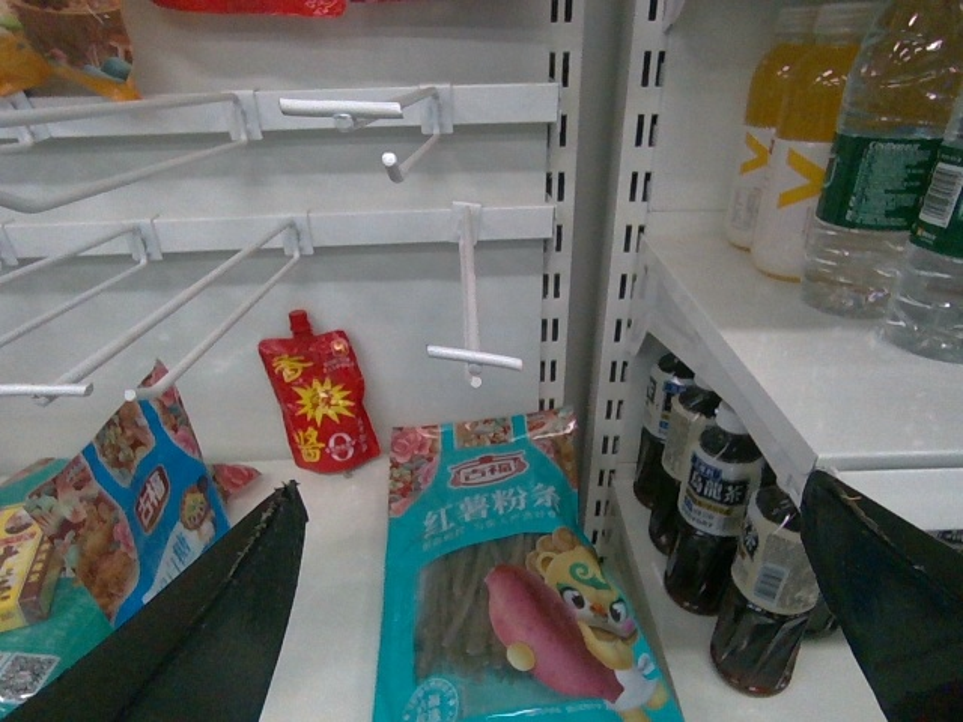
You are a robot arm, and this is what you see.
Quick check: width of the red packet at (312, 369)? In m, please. about 0.087 metres
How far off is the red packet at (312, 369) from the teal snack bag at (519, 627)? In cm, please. about 32.6 centimetres
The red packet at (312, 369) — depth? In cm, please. about 60.2 centimetres
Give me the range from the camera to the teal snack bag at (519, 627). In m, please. about 0.420 metres
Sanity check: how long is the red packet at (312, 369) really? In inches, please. about 6.9 inches
